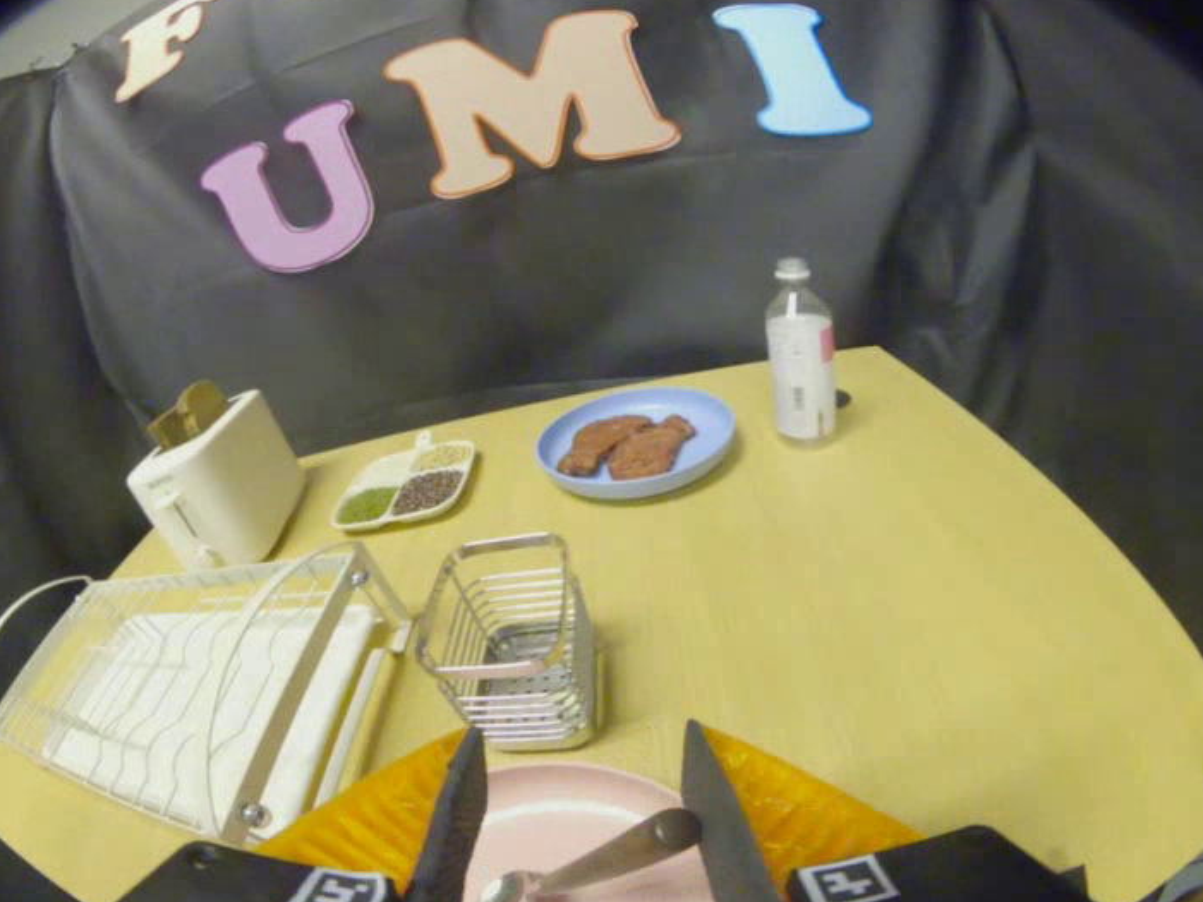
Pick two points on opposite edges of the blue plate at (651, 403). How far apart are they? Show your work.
Actual size: about 21.0 cm
Edge pixels: (537, 456), (733, 431)
Size in pixels = sqrt((733 - 537)^2 + (456 - 431)^2) = 198 px
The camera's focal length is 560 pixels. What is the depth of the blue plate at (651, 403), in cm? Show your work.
Distance = focal length * actual size / size in pixels = 560 * 21.0 / 198 = 59.4 cm
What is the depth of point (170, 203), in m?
0.63
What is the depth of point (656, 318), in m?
0.79
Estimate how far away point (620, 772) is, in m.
0.27
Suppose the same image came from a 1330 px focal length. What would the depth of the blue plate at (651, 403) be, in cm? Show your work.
Distance = focal length * actual size / size in pixels = 1330 * 21.0 / 198 = 141.1 cm
